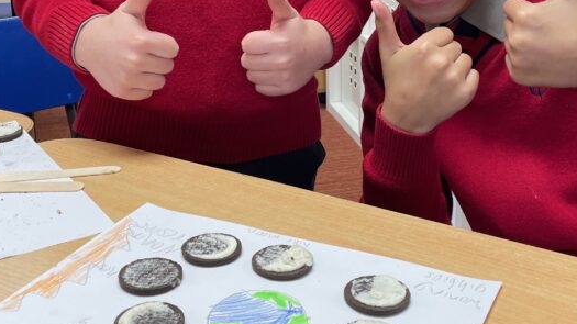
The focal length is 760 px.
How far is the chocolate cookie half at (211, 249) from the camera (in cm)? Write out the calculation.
Edge pixels: (181, 252), (241, 248)
Physical size ≈ 5.6 cm
Size in the image = √((241 - 181)² + (252 - 248)²) = 60 px
Depth = focal length × physical size / size in the image = 760 × 5.6 / 60 = 70.9 cm
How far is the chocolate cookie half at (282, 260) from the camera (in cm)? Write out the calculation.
Edge pixels: (251, 264), (313, 259)
Physical size ≈ 5.6 cm
Size in the image = √((313 - 251)² + (264 - 259)²) = 62 px
Depth = focal length × physical size / size in the image = 760 × 5.6 / 62 = 68.6 cm
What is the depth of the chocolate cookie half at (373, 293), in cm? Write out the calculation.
Edge pixels: (343, 295), (410, 295)
Physical size ≈ 5.6 cm
Size in the image = 410 - 343 = 67 px
Depth = focal length × physical size / size in the image = 760 × 5.6 / 67 = 63.5 cm
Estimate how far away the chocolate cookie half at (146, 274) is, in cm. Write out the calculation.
Edge pixels: (117, 276), (182, 276)
Physical size ≈ 5.7 cm
Size in the image = 182 - 117 = 65 px
Depth = focal length × physical size / size in the image = 760 × 5.7 / 65 = 66.6 cm
